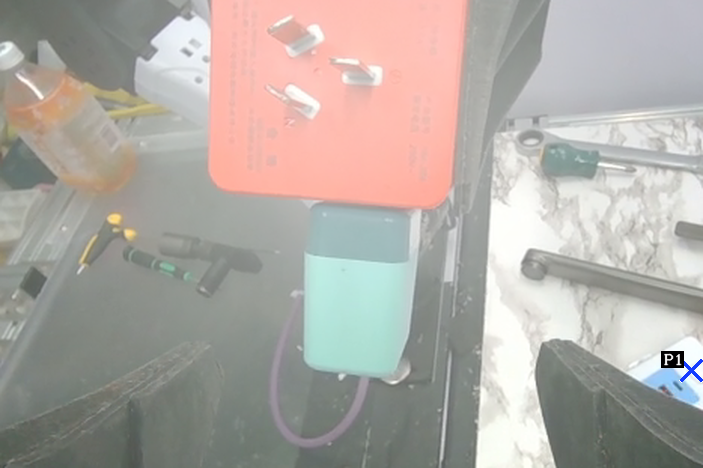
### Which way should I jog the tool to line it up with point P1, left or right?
It's right for point P1.

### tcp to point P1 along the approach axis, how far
Point P1 is 0.149 meters ahead.

